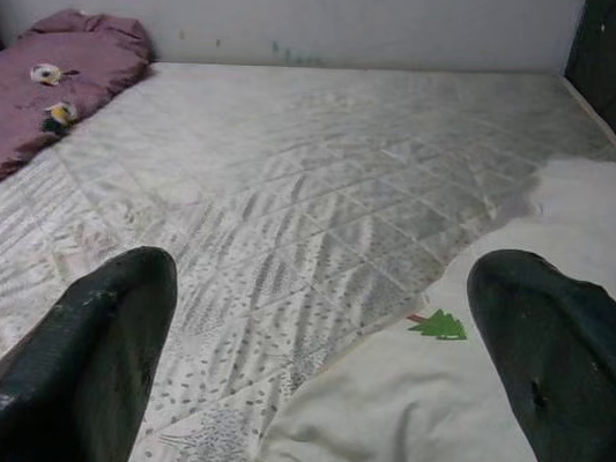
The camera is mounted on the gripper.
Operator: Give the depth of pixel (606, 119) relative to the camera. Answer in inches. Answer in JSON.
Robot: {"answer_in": 41.4}
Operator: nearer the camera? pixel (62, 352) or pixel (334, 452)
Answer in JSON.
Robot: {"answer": "pixel (62, 352)"}
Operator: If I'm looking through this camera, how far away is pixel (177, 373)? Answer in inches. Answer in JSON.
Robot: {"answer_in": 20.9}
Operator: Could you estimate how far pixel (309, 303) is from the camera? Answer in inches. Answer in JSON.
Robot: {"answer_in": 24.5}
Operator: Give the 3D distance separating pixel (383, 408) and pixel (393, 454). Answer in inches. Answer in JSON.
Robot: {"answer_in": 1.4}
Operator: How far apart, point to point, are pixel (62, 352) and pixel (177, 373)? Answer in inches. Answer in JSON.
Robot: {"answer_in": 19.9}
